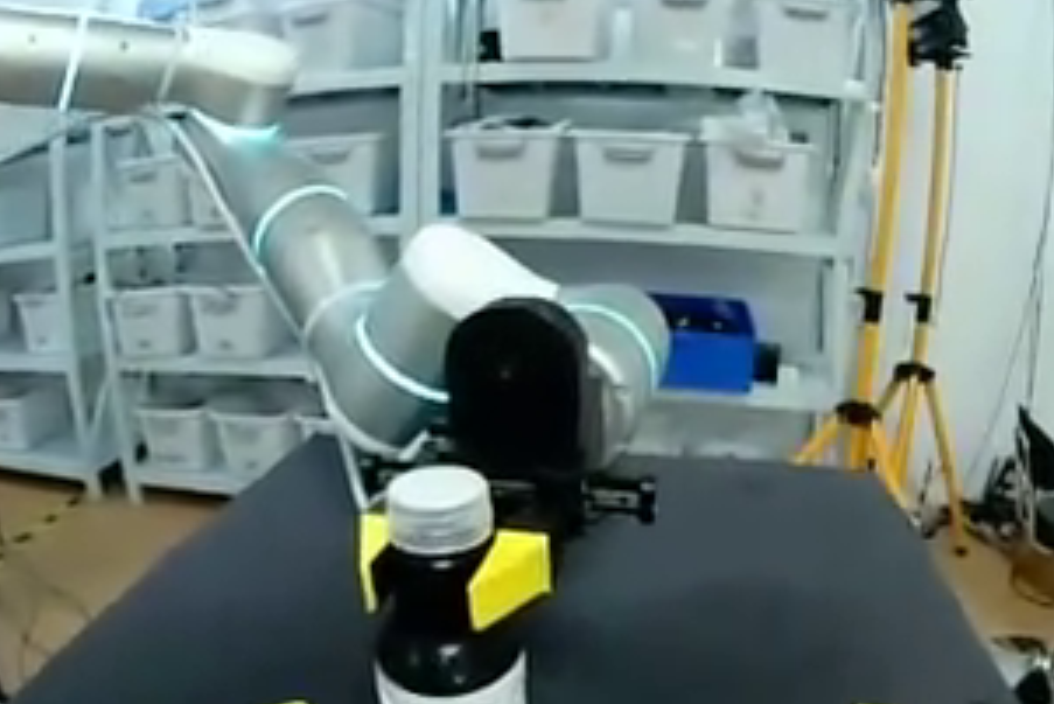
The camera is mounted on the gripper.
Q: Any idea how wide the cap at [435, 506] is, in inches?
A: Roughly 1.5 in.
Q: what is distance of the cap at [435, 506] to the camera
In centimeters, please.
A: Roughly 26.4 cm.
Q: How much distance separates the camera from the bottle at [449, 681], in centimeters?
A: Roughly 27.4 cm.
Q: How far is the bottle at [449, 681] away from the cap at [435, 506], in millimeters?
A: Roughly 70 mm.
